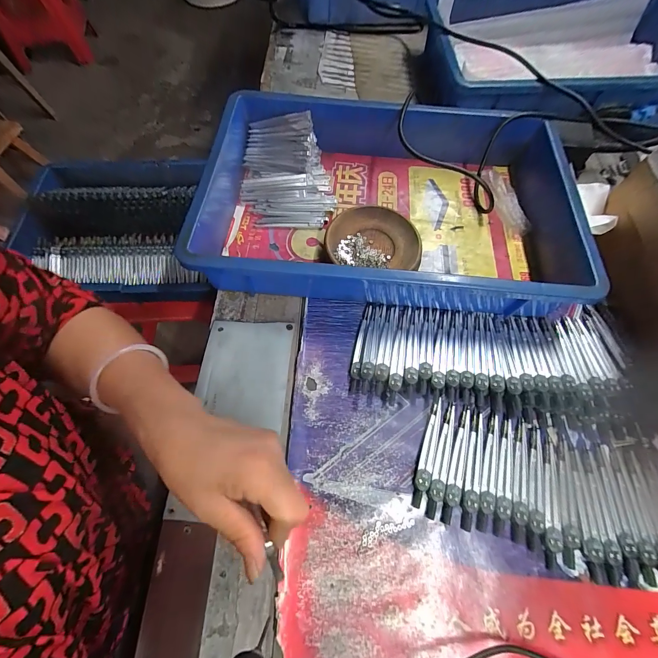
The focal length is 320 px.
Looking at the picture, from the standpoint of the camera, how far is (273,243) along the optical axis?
0.418m

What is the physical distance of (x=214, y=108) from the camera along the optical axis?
140.3cm

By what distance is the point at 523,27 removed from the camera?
0.575 metres

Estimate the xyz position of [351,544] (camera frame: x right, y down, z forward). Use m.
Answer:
(0.020, 0.194, 0.288)

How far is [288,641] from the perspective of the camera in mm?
259

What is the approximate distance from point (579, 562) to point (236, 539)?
0.298 meters

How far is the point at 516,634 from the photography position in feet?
0.868

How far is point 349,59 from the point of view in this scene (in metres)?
0.594

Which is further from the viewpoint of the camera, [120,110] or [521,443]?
[120,110]

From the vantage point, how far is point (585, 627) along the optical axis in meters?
0.266

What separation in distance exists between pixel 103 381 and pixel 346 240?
11.29 inches

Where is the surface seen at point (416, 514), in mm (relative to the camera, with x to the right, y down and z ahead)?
(81, 172, 298)

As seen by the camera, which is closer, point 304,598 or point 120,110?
point 304,598

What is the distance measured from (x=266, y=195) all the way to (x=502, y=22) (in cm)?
54.6

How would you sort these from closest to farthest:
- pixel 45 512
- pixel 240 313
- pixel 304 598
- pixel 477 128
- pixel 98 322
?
pixel 45 512 < pixel 304 598 < pixel 98 322 < pixel 240 313 < pixel 477 128

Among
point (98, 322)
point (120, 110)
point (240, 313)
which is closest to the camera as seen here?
point (98, 322)

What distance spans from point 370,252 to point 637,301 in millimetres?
314

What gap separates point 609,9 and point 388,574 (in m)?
0.937

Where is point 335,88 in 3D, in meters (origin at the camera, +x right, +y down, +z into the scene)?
(0.012, -0.435, 0.580)

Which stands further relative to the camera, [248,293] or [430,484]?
[248,293]

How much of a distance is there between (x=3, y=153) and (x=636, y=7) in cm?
184.8

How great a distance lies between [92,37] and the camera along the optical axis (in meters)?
1.646

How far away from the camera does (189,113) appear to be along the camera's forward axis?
4.745ft
